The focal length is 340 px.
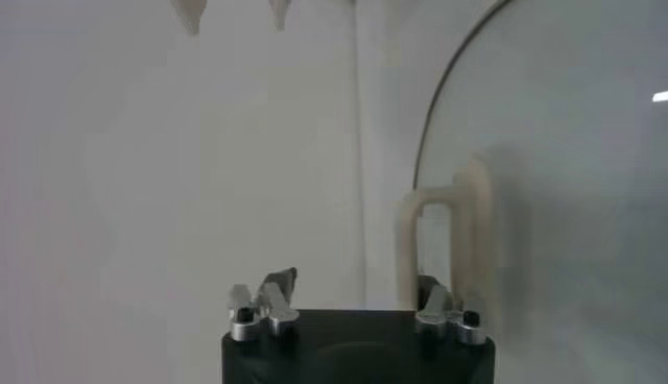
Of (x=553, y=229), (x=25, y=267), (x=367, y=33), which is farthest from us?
(x=25, y=267)

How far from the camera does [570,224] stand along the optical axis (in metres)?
0.163

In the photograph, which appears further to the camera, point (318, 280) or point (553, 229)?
point (318, 280)

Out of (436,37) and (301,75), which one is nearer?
(436,37)

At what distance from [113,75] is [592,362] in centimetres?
61.9

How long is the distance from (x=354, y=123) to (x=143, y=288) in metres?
0.414

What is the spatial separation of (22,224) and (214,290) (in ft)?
0.962

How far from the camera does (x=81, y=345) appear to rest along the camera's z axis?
517 millimetres

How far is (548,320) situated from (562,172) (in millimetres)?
81

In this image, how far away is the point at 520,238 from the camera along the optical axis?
0.648 ft

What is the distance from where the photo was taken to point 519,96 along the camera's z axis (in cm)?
18.7

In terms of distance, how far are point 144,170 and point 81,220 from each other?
0.118 meters

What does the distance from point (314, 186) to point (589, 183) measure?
0.419 metres

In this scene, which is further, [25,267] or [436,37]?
[25,267]

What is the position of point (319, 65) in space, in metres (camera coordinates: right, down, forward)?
(-0.025, -0.201, 0.536)

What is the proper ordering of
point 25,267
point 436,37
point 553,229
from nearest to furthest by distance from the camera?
1. point 553,229
2. point 436,37
3. point 25,267

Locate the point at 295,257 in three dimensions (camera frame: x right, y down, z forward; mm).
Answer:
(-63, 101, 546)

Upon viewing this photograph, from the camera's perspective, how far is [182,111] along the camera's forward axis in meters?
0.516

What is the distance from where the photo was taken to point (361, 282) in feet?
1.842

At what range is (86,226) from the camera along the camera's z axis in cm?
50.9

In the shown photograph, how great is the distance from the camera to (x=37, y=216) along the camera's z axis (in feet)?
1.645

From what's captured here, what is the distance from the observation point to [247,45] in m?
0.522

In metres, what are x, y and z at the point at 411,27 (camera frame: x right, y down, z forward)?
(0.071, -0.155, 0.320)
